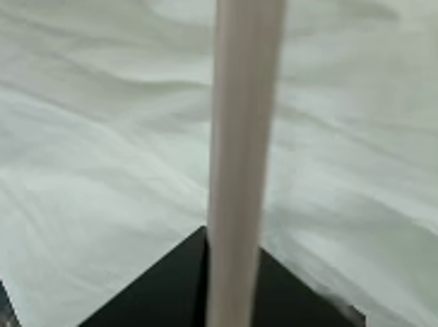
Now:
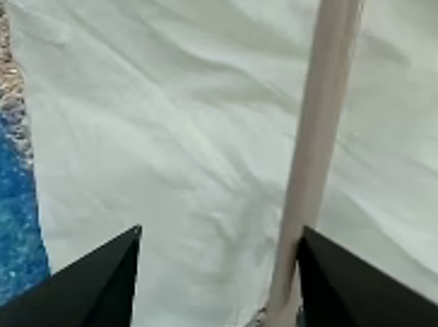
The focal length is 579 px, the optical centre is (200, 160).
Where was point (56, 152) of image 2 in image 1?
[10, 236]
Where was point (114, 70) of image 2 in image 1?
[46, 123]
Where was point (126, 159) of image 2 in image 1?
[93, 222]
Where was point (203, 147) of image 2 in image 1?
[179, 184]
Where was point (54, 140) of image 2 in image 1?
[3, 223]
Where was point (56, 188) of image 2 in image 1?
[24, 276]
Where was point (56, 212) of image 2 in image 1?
[33, 301]
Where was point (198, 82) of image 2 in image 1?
[149, 110]
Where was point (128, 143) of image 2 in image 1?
[90, 202]
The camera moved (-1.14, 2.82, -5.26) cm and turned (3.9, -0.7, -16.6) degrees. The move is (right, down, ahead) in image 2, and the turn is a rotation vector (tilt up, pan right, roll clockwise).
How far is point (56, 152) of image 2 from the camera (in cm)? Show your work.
Same point in image 1: (10, 236)
Lens distortion: small
With the camera's turn undone = (10, 236) rotated by (-3.9, 0.7, 16.6) degrees = (-3, 219)
Disparity in y = 219 - 152 = 67 px
Pixels from centre = 219 - 160 = 59 px
Depth = (focal length · move down - pixels from centre · move ahead) / disparity = (579 · 2.82 - 59 · (-5.26)) / 67 = (1632.78 - (-310.34)) / 67 = 1943.12 / 67 = 29.0 cm
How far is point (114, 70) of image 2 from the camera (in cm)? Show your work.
Same point in image 1: (46, 123)
Lens distortion: small
With the camera's turn undone = (46, 123) rotated by (-3.9, 0.7, 16.6) degrees = (65, 121)
Disparity in y = 121 - 70 = 51 px
Pixels from centre = 121 - 160 = -39 px
Depth = (focal length · move down - pixels from centre · move ahead) / disparity = (579 · 2.82 - (-39) · (-5.26)) / 51 = (1632.78 - 205.14) / 51 = 1427.64 / 51 = 28.0 cm
